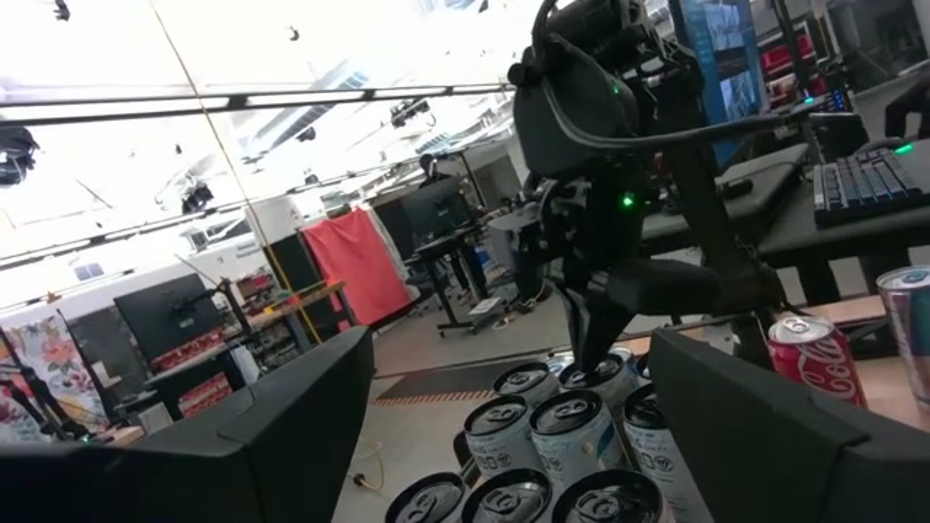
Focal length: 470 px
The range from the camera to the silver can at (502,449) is 0.340 meters.
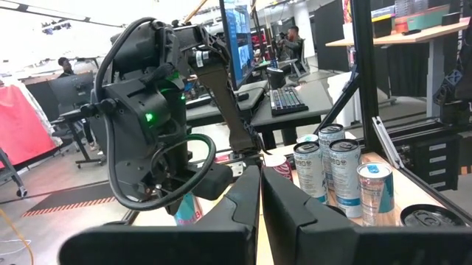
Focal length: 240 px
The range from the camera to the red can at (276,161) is 0.536 meters.
